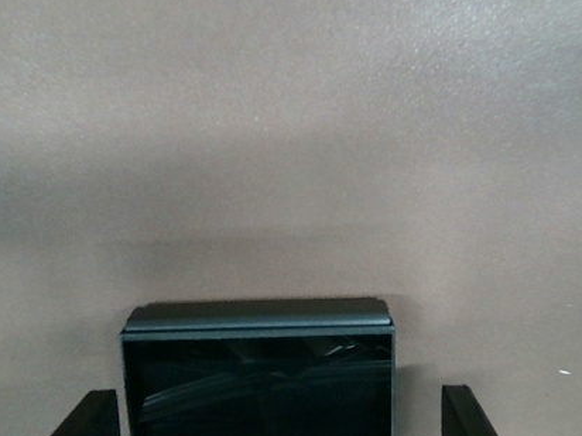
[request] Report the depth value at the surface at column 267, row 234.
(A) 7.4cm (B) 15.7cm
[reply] (B) 15.7cm
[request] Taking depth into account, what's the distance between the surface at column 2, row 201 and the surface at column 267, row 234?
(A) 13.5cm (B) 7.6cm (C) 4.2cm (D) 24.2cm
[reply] (B) 7.6cm
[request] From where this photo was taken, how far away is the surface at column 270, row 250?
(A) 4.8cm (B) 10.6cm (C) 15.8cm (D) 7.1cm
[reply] (C) 15.8cm
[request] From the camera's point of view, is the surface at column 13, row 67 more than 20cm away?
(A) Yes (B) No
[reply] (B) No
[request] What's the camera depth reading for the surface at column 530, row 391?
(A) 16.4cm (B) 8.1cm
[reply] (A) 16.4cm
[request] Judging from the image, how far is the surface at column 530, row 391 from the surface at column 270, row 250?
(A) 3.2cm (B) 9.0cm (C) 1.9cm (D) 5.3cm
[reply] (B) 9.0cm
